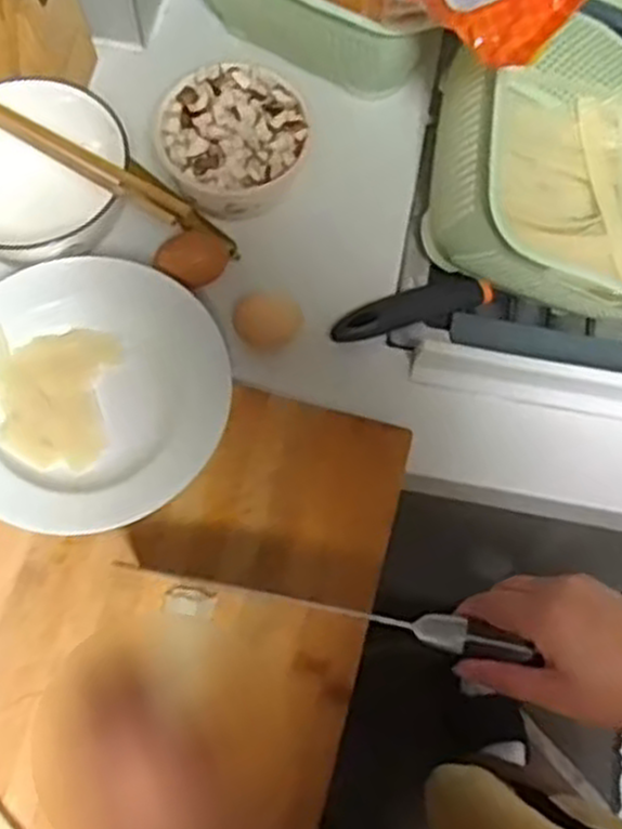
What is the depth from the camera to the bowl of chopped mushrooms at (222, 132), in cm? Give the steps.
Opposite edges: (232, 61), (232, 220)
True size parallel to the image plane ≈ 12.5 cm
Size in the image = 220 − 61 = 159 px
Focal length ≈ 860 px
Depth = focal length × true size ÷ size in the image = 860 × 12.5 ÷ 159 = 67.6 cm
